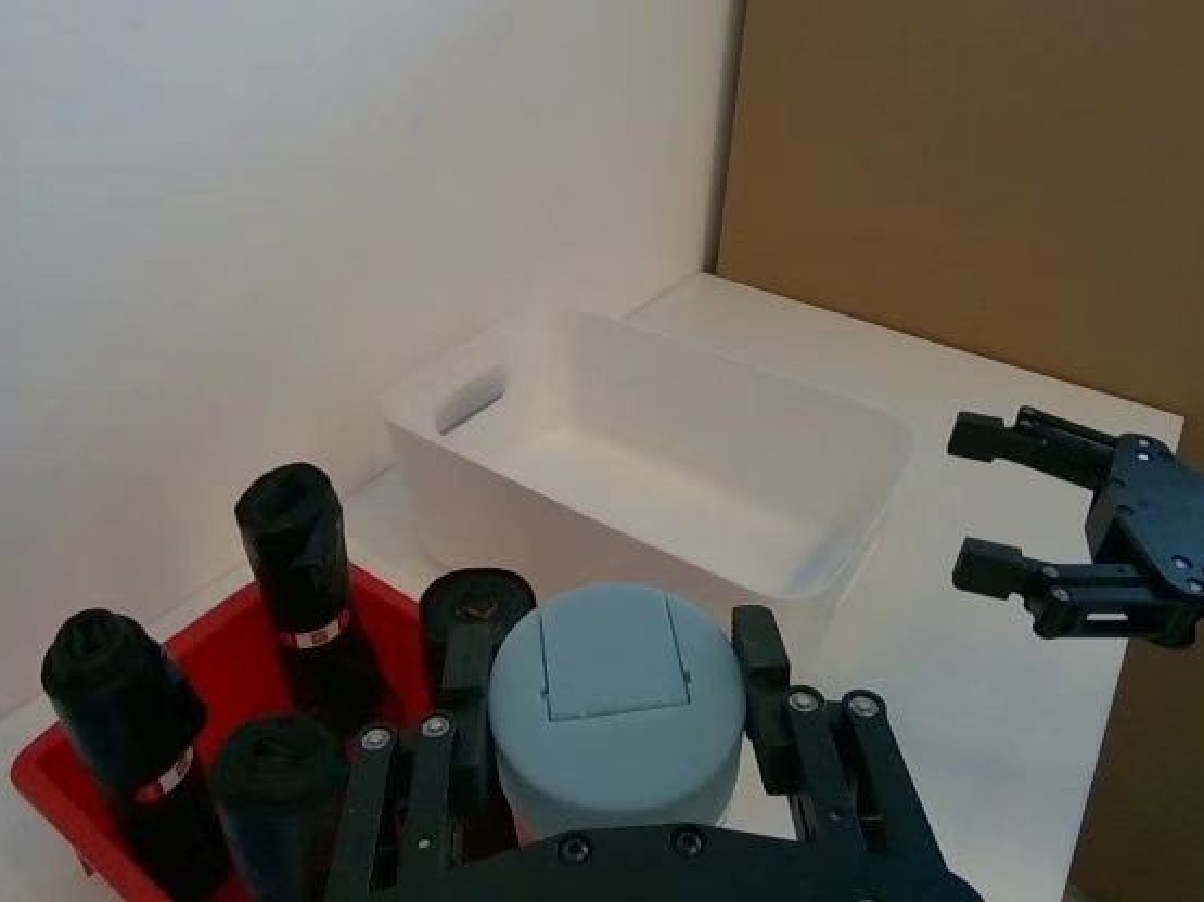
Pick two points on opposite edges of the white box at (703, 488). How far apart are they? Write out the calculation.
Real size ≈ 32.0 cm
Opposite edges: (392, 407), (871, 532)
Size in the image = √((871 - 392)² + (532 - 407)²) = 495 px
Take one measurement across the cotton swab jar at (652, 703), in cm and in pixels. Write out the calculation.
Real size ≈ 4.9 cm
Opposite edges: (491, 720), (742, 694)
Size in the image = √((742 - 491)² + (720 - 694)²) = 252 px
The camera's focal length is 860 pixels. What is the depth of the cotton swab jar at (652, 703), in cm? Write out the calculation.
Distance from the camera = focal length × real size / size in the image = 860 × 4.9 / 252 = 16.7 cm
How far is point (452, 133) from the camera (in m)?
0.60
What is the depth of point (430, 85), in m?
0.57
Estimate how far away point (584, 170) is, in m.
0.75
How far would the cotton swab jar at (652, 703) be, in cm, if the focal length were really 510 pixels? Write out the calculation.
Distance from the camera = focal length × real size / size in the image = 510 × 4.9 / 252 = 9.9 cm
